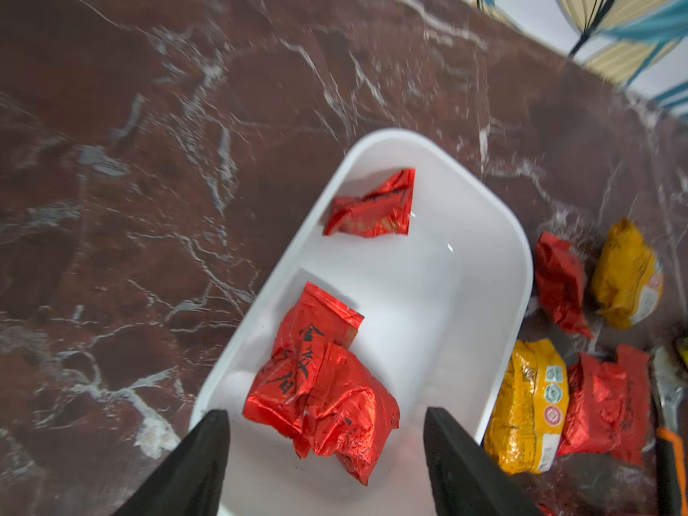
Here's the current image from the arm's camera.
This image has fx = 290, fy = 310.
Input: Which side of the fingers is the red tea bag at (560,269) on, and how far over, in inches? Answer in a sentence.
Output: To line the gripper up with the red tea bag at (560,269), it needs to move 8.7 inches right.
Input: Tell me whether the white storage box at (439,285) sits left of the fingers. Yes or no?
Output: No.
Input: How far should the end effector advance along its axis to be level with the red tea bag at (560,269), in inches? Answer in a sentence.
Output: Only counting the approach direction, the red tea bag at (560,269) is forward of the fingertip plane by 6.9 inches.
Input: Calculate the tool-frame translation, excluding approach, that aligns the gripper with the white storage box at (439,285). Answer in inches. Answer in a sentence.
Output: To center the white storage box at (439,285) on the tool axis, the gripper moves 4.1 inches right and 2.1 inches down.
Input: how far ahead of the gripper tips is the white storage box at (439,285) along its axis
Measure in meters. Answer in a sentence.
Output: To be level with the white storage box at (439,285), the gripper must still advance 0.163 meters.
